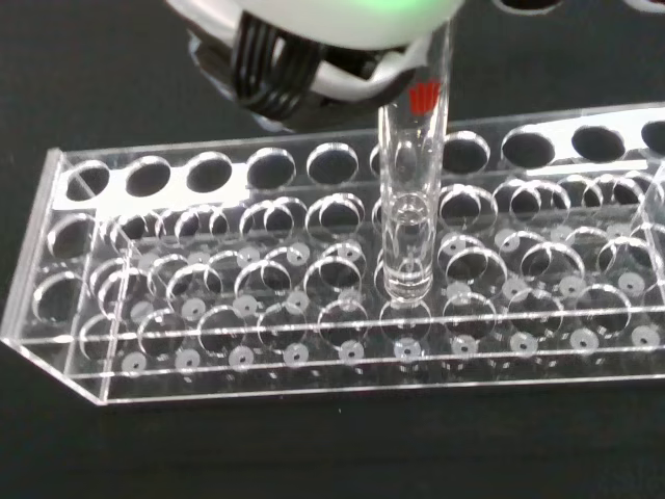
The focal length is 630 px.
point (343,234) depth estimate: 25.9 cm
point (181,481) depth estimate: 25.7 cm
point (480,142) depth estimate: 23.8 cm
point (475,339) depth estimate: 26.5 cm
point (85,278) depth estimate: 25.3 cm
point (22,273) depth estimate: 22.8 cm
